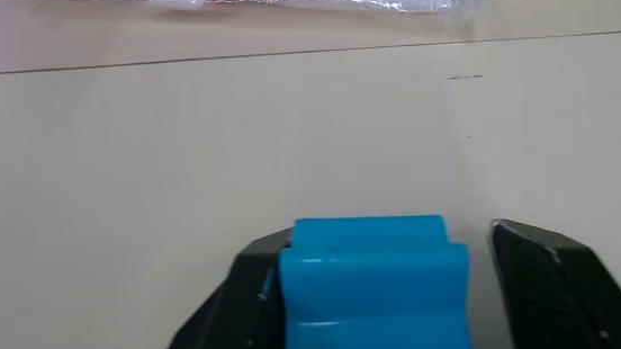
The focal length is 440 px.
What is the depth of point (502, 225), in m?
0.099
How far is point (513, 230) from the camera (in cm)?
9.2
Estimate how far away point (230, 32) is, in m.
0.175
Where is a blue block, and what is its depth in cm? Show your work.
Pixel: (375, 286)
Edge pixels: (284, 309), (464, 300)
Span in pixels = sqrt((464 - 284)**2 + (309 - 300)**2) = 180 px
True span ~ 3.1 cm
Distance = focal length * true span / span in pixels = 440 * 3.1 / 180 = 7.6 cm
